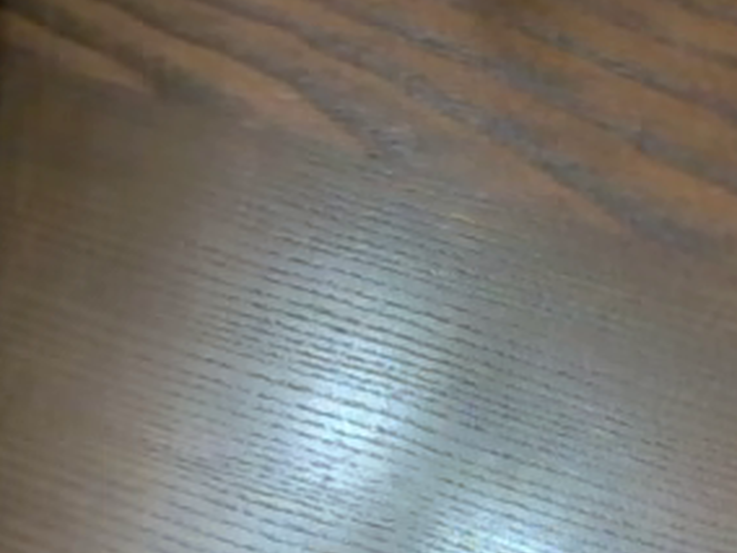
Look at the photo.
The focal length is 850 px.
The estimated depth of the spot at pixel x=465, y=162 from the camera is 236 millimeters.
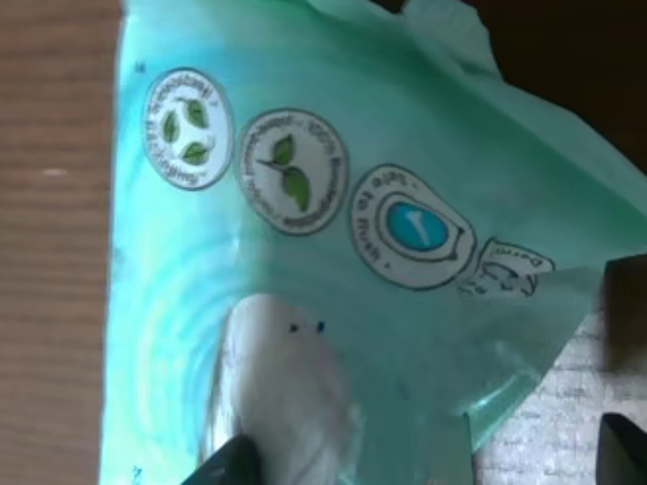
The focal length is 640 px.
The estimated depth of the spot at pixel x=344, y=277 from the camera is 82 millimeters.
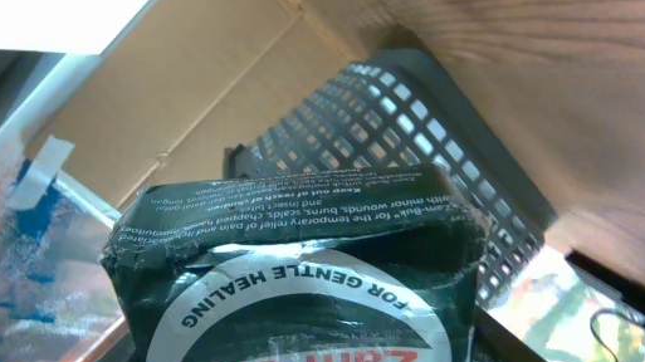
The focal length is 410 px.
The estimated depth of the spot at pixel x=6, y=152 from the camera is 766 millimeters.
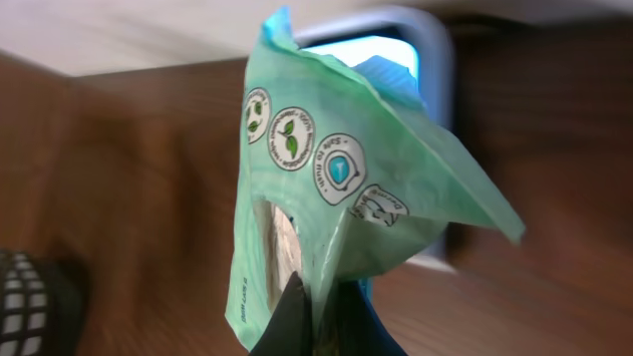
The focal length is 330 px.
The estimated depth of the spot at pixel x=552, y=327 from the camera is 158 millimeters.
